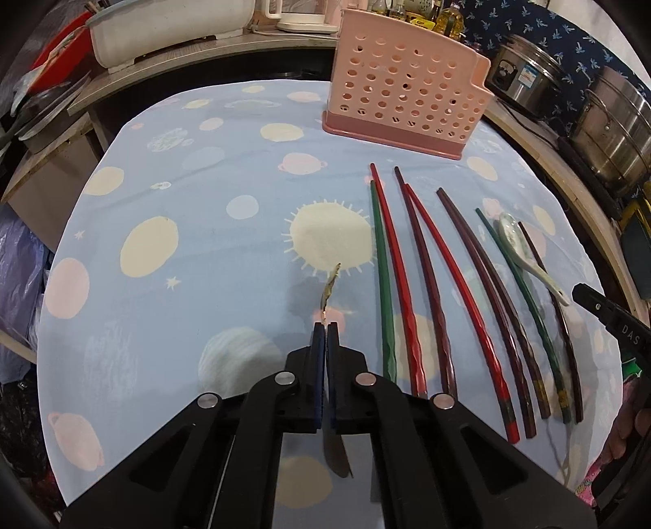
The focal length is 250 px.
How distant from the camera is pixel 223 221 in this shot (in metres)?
0.172

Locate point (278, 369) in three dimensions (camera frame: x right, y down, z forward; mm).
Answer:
(-26, 57, 127)

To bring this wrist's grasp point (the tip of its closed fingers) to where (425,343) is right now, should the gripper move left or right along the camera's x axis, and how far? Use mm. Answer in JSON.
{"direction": "right", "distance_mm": 64}

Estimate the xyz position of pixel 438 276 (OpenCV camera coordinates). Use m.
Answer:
(0.083, 0.009, 0.174)

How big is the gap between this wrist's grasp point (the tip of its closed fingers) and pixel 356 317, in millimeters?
26

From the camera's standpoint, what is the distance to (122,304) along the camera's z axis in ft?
0.414

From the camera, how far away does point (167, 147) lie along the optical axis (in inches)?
8.40

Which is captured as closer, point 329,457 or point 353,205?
point 329,457

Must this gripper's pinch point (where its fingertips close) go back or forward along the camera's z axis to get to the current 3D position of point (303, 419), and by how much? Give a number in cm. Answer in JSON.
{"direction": "back", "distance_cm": 6.6}

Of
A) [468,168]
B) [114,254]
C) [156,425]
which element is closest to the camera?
[156,425]

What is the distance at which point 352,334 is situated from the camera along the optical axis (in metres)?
0.144

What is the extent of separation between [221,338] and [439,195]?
22.5 centimetres

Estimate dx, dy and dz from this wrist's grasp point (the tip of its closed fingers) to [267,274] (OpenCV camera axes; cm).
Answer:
(-3.7, -2.8, 2.5)

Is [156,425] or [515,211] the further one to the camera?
[515,211]

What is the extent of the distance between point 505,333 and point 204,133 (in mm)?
352

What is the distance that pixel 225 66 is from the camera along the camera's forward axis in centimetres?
38.5

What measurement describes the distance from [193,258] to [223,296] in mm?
37

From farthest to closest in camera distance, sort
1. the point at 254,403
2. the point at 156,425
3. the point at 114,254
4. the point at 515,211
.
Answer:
the point at 515,211, the point at 114,254, the point at 156,425, the point at 254,403

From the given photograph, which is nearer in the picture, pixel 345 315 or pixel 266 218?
pixel 345 315

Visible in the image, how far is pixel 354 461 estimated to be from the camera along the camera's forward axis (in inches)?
4.09

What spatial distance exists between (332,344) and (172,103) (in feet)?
1.360

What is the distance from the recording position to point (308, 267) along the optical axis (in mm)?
162

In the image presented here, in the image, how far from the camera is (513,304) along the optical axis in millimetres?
166

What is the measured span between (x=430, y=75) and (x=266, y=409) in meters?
0.291

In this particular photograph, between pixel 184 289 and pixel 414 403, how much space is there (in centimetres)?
14.2

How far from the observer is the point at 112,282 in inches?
5.18

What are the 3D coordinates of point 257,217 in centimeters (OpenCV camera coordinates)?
(-5.1, -3.5, 17.8)
